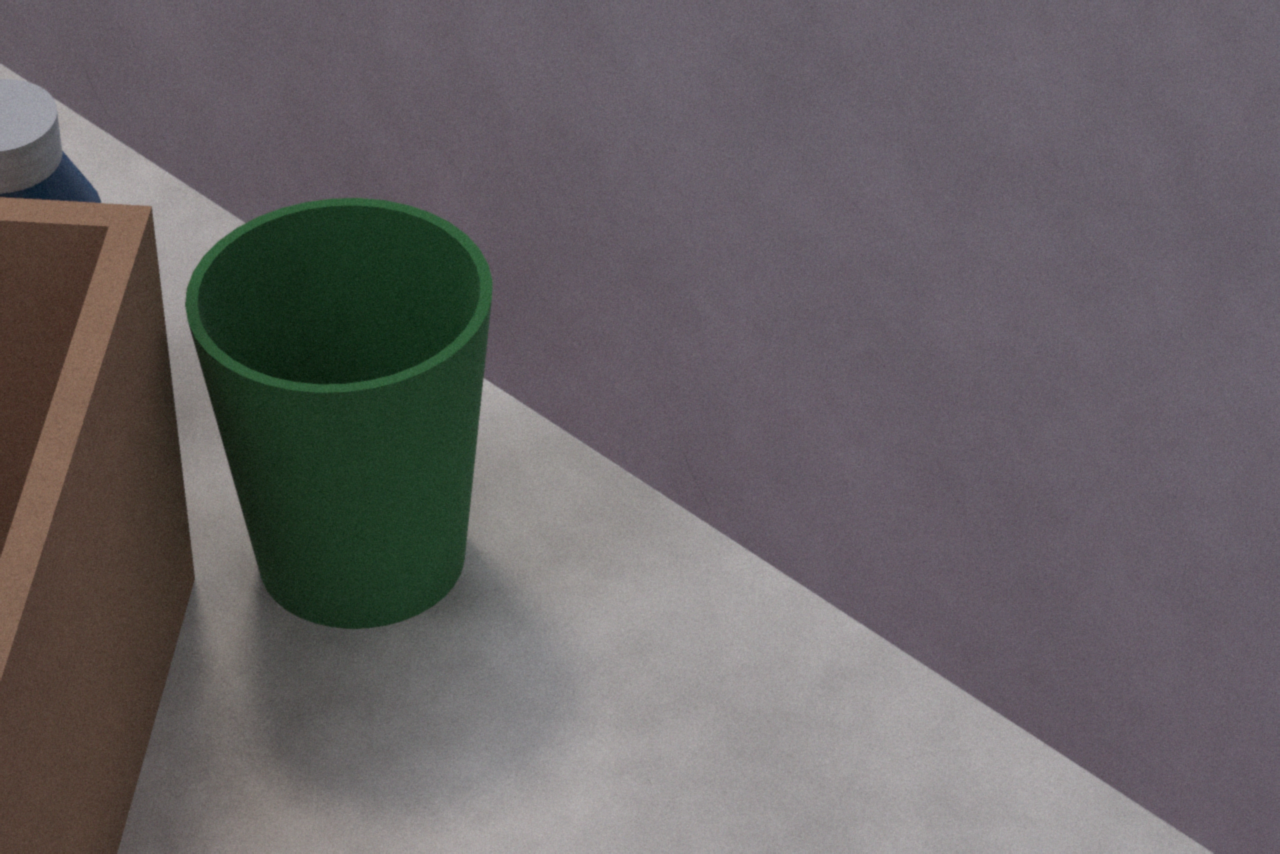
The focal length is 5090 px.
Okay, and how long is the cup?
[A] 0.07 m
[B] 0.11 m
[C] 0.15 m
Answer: B
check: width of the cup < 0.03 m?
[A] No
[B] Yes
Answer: A
